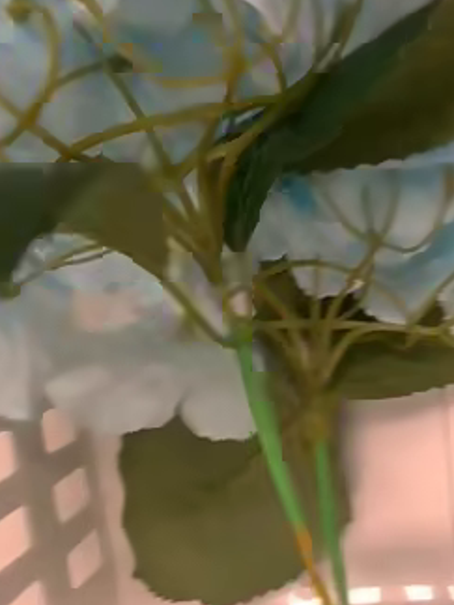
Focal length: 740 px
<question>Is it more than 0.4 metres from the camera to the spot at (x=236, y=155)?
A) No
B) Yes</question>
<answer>A)</answer>
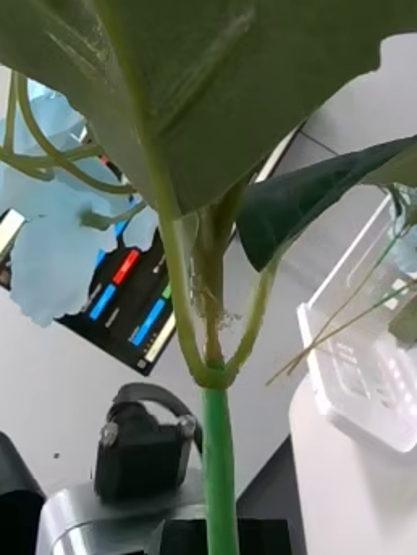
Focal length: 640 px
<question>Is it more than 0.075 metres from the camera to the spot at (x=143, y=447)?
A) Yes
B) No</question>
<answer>A)</answer>
